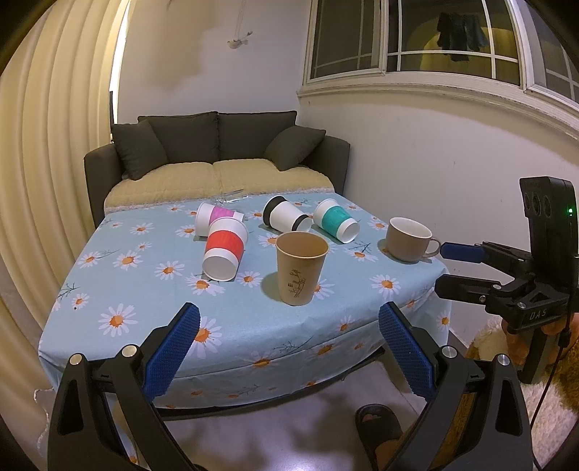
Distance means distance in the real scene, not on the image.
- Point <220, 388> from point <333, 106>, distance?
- 55.5 inches.
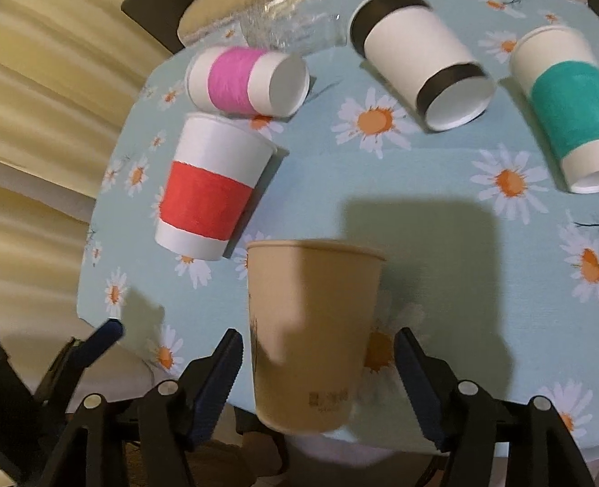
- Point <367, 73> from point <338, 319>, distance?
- 7.9 inches.
